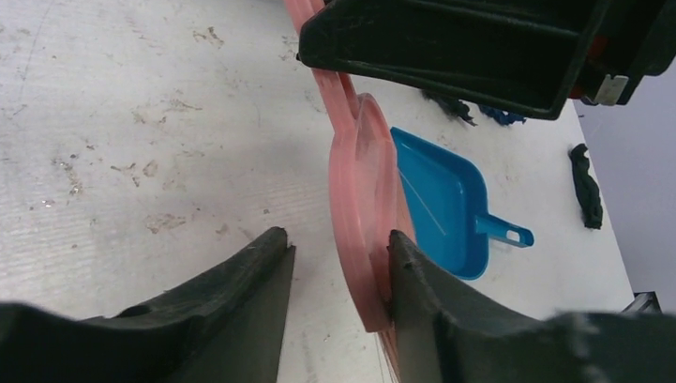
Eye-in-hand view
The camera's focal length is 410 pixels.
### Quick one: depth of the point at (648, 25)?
approx. 10.0 centimetres

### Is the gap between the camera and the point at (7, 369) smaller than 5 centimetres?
yes

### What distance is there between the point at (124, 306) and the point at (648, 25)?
approx. 24.7 centimetres

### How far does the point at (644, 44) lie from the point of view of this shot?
approx. 10.1 centimetres

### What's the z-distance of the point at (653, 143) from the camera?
approx. 59.6 centimetres

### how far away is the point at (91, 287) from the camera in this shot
approx. 21.0 centimetres

